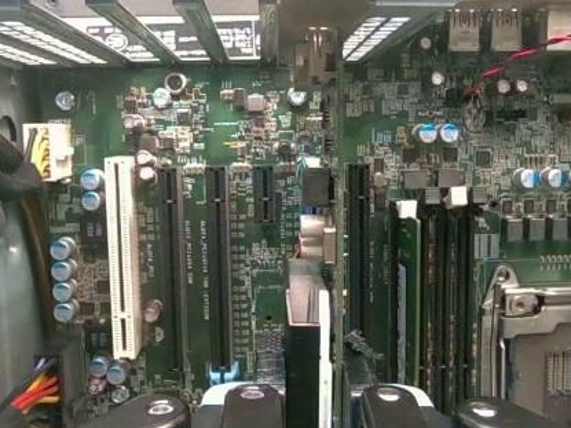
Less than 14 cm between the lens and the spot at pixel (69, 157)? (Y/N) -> N
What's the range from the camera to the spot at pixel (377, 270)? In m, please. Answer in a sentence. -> Along the camera's viewing axis, the spot at pixel (377, 270) is 0.245 m out.
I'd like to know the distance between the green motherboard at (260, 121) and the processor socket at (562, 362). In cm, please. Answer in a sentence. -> Taking depth into account, the green motherboard at (260, 121) and the processor socket at (562, 362) are 17.8 cm apart.
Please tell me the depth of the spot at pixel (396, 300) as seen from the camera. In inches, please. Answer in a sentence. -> From where the picture was taken, the spot at pixel (396, 300) is about 9.6 in away.
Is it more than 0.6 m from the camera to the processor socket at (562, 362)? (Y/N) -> N
